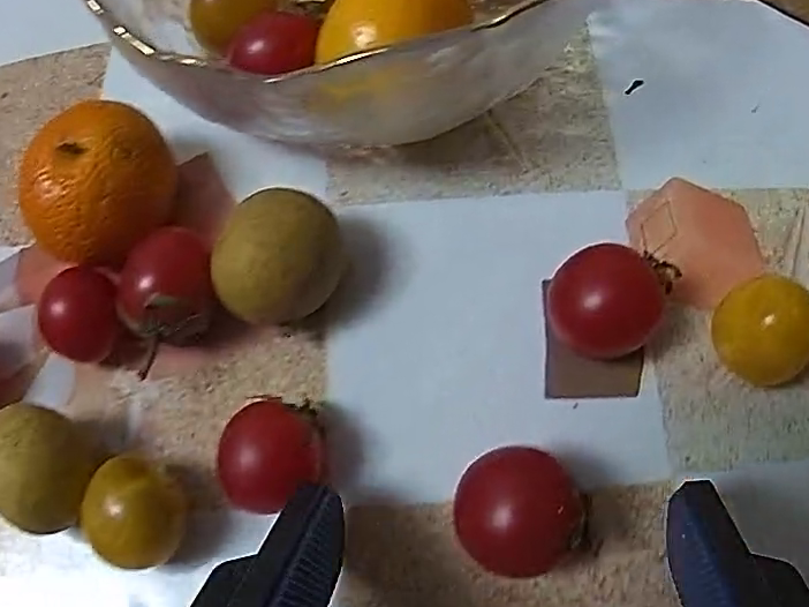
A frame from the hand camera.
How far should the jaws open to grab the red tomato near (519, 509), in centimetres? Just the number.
2.2

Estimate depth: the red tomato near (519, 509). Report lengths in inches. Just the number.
4.4

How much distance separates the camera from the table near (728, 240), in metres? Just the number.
0.152

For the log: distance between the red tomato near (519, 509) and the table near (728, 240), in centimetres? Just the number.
7.9

